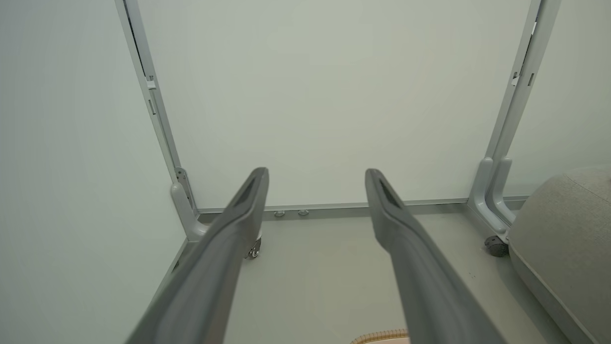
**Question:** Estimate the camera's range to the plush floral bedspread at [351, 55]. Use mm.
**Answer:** I can't find the plush floral bedspread in this picture.

**Question:** Point to a pale wall panel.
**Answer:** [329, 92]

**Question:** Depth of the surface at [371, 301] from the viewer, in mm?
**Answer:** about 583 mm

